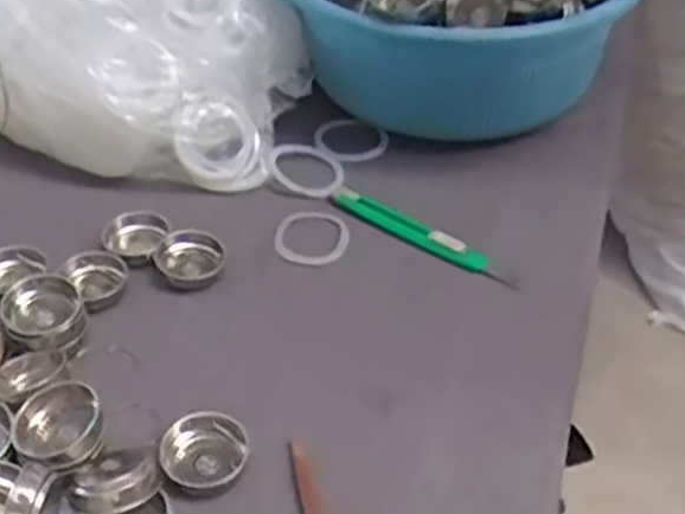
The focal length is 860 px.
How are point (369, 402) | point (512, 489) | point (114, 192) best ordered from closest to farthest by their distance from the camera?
point (512, 489)
point (369, 402)
point (114, 192)

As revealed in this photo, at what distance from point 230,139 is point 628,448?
2.826 feet

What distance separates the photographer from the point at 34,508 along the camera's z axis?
395mm

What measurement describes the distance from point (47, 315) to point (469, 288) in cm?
26.1

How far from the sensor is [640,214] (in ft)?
4.762

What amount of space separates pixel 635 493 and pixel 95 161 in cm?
92.1

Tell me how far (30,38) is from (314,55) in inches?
8.28

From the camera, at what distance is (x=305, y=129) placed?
0.696 m

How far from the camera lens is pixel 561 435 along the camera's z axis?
0.465m

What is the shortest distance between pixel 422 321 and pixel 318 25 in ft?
0.788

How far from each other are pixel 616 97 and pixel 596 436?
2.128 feet

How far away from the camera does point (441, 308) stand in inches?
21.22

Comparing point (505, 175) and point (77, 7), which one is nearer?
point (77, 7)

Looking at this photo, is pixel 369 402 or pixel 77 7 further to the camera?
pixel 77 7

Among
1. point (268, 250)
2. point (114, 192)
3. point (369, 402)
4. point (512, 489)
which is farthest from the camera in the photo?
point (114, 192)

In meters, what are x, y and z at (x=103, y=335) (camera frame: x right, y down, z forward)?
(-0.145, 0.048, 0.517)

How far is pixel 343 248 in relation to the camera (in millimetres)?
577

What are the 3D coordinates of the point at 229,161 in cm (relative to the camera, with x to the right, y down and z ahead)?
(-8.3, -7.0, 62.3)

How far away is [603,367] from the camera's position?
52.45 inches

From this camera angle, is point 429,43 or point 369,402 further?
point 429,43

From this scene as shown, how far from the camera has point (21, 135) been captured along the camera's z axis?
0.645 metres

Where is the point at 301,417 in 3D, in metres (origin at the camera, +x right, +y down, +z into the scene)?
(-0.022, 0.088, 0.472)

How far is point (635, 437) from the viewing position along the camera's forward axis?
4.105 feet
